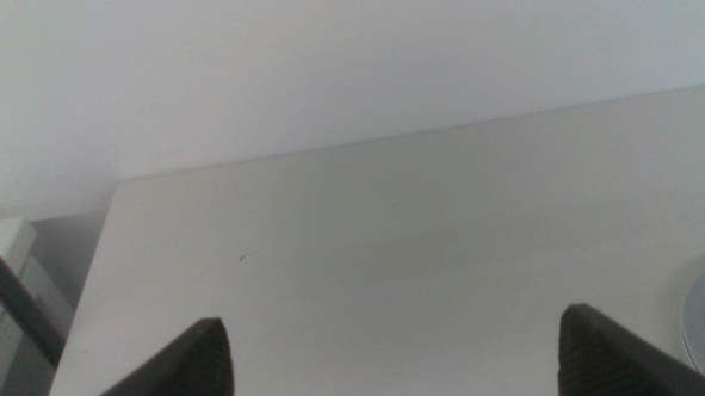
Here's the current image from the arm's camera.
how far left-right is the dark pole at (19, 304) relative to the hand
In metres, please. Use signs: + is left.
0.27
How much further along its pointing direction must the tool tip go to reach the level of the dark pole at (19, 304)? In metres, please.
0.25
